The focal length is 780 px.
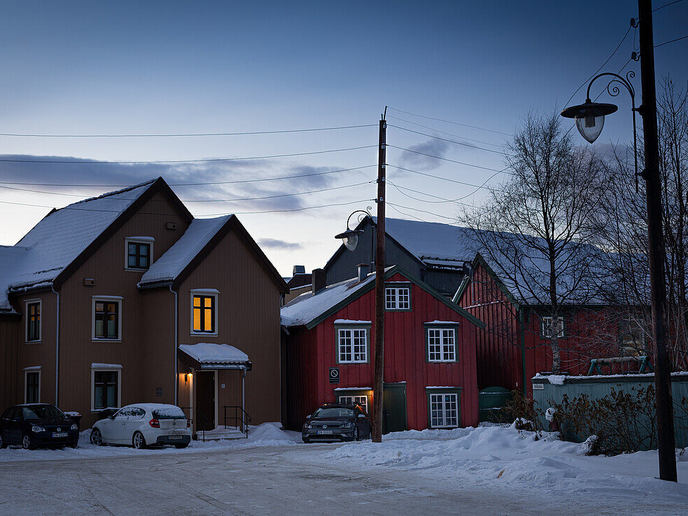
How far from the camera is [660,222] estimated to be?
1347 cm

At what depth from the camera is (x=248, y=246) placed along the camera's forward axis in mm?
35949

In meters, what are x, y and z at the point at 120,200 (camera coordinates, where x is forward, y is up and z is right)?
(36.62, 2.72, -10.55)

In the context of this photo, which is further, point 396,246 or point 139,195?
point 396,246

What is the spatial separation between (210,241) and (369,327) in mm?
8624

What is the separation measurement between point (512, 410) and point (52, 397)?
19159mm

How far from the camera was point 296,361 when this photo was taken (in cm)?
3788

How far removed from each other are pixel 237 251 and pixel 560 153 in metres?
14.7

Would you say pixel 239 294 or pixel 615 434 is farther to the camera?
pixel 239 294

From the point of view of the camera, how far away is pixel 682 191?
19.6 metres

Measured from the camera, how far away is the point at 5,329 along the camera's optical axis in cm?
3382

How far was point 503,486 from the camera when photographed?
14.4 m

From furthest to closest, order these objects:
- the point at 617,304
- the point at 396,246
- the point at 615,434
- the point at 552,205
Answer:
the point at 396,246, the point at 552,205, the point at 617,304, the point at 615,434

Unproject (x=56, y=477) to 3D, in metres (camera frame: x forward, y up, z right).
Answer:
(17.61, -4.98, -6.52)

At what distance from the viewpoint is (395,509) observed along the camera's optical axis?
12167 mm

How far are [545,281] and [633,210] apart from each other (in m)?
17.6

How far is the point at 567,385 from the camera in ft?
68.7

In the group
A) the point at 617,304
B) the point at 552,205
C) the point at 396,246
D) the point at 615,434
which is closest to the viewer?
the point at 615,434

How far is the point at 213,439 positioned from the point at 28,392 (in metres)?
8.48

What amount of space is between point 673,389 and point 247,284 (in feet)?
72.0

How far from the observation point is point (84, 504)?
1324cm

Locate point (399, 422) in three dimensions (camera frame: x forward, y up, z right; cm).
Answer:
(3694, -780, 263)
